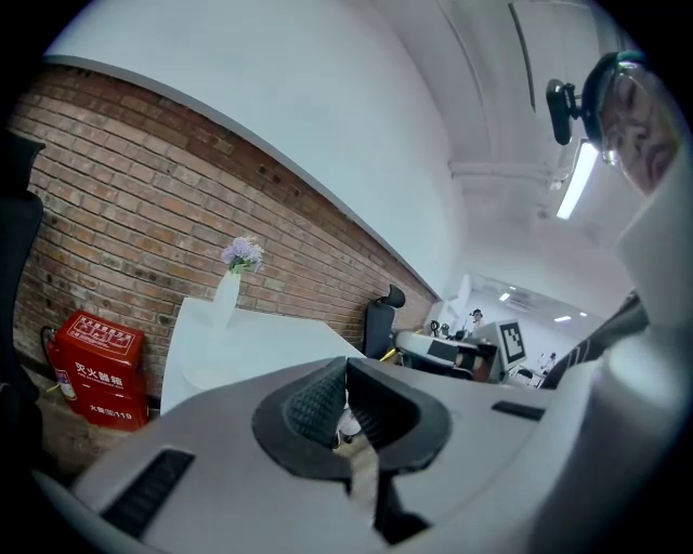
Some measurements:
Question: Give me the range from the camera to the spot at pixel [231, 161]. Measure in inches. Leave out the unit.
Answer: 19.9

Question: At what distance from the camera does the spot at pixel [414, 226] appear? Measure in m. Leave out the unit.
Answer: 1.321

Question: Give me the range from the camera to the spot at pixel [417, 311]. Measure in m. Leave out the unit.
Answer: 2.395

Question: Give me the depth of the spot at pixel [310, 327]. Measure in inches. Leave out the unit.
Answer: 36.2

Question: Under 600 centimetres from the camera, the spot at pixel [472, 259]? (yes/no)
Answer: yes

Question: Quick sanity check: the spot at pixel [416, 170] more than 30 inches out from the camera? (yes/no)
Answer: yes

